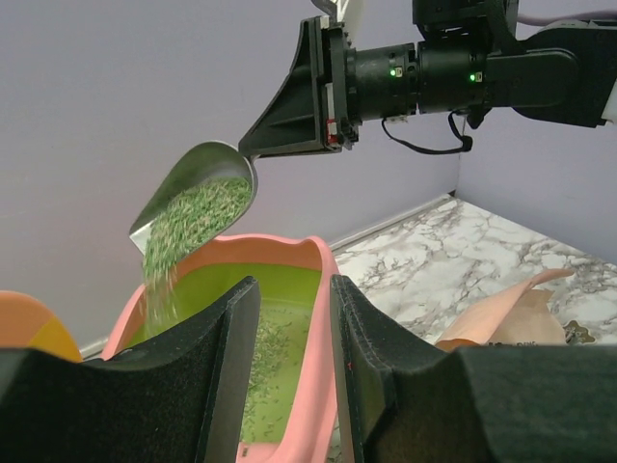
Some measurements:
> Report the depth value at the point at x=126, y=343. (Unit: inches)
Approximately 17.9 in
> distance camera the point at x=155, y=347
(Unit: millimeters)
Approximately 78 mm
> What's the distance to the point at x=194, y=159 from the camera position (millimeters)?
Approximately 356 mm
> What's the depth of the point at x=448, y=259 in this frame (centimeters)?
Approximately 71.4 cm
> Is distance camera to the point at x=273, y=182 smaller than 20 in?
No
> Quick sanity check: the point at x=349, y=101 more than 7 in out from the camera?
Yes
